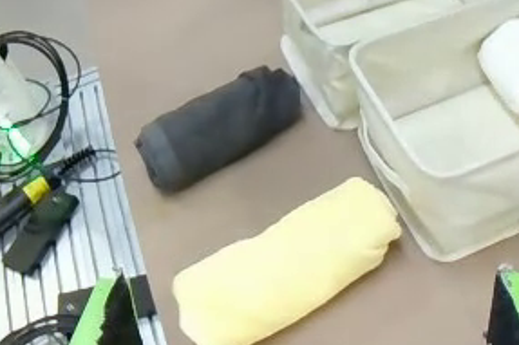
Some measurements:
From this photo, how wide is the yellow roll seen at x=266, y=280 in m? about 0.090m
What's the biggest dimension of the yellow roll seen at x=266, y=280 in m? about 0.237m
